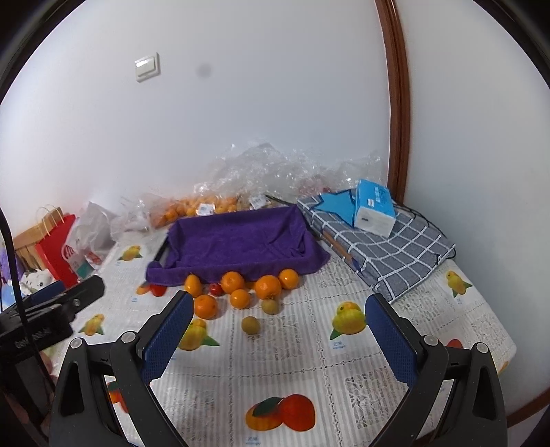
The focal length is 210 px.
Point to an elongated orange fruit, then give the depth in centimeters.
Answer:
(193, 284), 34.7 centimeters

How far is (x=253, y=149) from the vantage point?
24.31 inches

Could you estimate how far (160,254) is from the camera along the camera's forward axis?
1.406 feet

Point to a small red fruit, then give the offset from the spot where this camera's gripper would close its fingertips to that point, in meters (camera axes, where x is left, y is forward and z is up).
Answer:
(216, 289), offset (0.111, 0.220, -0.059)

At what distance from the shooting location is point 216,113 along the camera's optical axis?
0.552 m

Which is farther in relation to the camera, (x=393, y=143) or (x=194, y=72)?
(x=393, y=143)

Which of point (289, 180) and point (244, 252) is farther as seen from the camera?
point (289, 180)

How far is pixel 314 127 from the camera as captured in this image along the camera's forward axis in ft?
1.971

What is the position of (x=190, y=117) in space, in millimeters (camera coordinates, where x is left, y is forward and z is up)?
(277, 545, 364)

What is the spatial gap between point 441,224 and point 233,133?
70.9 centimetres

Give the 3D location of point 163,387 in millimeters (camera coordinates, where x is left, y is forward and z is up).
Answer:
(163, 206, -216)

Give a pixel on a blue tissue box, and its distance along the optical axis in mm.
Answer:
(374, 208), 415 mm

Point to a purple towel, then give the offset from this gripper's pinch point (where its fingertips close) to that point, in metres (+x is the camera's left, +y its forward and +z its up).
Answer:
[237, 240], offset (0.098, 0.357, 0.021)

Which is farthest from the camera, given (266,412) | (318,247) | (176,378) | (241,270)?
(318,247)

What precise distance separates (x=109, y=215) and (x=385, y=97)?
1151mm

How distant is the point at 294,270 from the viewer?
0.375 meters

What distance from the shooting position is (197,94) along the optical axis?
508 millimetres

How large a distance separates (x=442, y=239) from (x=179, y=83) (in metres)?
0.832

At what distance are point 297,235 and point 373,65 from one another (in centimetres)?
62.8

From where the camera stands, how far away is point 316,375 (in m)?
0.225

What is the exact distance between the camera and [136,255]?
0.475m
